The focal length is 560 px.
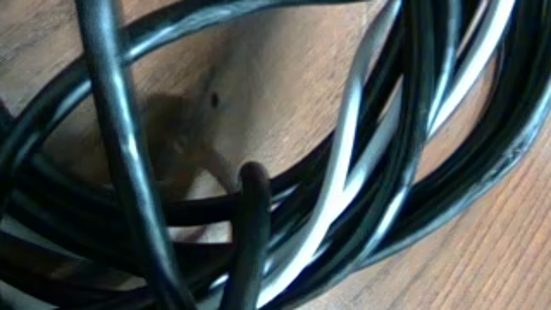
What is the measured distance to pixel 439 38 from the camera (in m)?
0.09

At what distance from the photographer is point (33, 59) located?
88 millimetres

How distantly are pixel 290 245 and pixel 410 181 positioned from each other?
0.02 meters

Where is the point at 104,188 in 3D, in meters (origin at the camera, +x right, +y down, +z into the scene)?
(-0.029, 0.006, 0.091)

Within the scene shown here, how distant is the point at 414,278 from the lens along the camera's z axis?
0.17 metres

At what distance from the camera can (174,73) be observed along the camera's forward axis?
0.348 ft

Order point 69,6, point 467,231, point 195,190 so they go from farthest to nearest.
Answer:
point 467,231 > point 195,190 > point 69,6

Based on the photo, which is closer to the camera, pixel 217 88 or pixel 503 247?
pixel 217 88

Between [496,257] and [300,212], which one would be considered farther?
[496,257]

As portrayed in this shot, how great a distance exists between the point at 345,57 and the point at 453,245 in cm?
7.5

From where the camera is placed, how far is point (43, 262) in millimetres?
92

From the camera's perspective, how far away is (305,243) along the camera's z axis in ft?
0.31

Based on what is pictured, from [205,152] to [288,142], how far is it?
0.02 m

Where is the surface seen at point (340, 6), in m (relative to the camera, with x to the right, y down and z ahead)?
(0.014, -0.035, 0.134)

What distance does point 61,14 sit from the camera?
0.296 ft

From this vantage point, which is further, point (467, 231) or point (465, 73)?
point (467, 231)

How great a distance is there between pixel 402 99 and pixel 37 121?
59mm

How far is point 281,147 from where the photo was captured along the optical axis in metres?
0.13

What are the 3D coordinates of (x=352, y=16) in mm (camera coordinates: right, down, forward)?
(17, -33, 137)

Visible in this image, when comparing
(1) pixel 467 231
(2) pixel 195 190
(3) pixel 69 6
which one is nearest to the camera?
(3) pixel 69 6

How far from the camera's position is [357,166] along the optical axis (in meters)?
0.10

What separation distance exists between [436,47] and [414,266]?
89 mm

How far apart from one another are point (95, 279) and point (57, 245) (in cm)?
1.3
